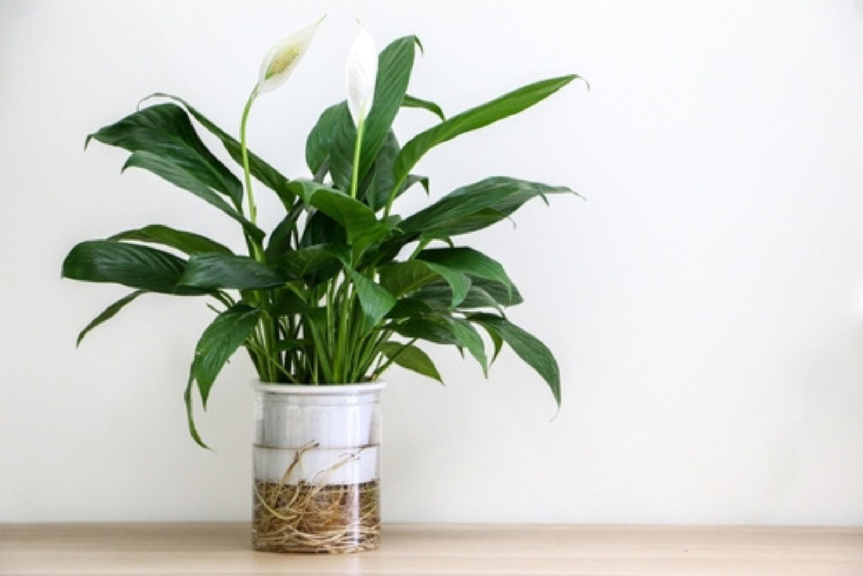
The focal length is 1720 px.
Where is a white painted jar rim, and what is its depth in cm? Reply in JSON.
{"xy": [319, 387], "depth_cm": 154.3}
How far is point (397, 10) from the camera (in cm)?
179.1
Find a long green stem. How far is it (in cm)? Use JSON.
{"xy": [245, 155], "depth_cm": 153.7}
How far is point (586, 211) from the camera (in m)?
1.791
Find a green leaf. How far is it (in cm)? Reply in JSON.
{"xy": [475, 120], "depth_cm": 150.4}
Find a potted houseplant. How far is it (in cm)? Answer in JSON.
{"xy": [322, 279], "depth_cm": 152.1}
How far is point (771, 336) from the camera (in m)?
1.787
